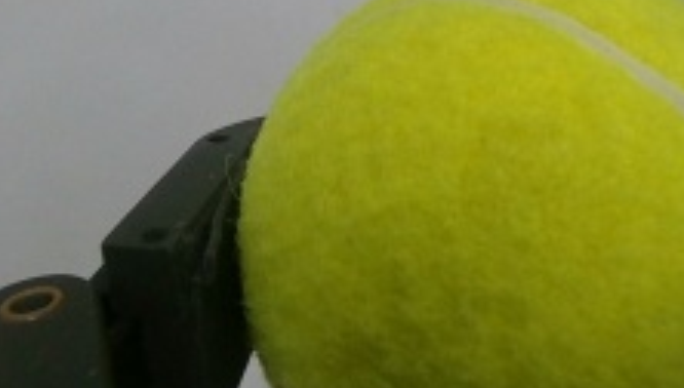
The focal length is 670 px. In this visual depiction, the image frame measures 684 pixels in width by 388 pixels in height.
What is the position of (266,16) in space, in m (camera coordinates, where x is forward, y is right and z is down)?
(0.227, -0.025, -0.060)

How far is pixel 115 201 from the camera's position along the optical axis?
0.202m

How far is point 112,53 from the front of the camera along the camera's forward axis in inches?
8.50

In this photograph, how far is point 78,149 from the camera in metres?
0.206

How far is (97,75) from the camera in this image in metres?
0.213

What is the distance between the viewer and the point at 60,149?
0.672ft

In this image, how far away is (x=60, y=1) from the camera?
8.58 inches

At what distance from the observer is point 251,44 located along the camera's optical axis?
22.3 cm

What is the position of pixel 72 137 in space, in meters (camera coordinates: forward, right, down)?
(0.206, -0.078, -0.017)

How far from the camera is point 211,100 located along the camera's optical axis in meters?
0.216

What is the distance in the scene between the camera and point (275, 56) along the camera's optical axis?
0.224m

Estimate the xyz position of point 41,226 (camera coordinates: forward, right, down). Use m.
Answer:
(0.198, -0.082, 0.009)
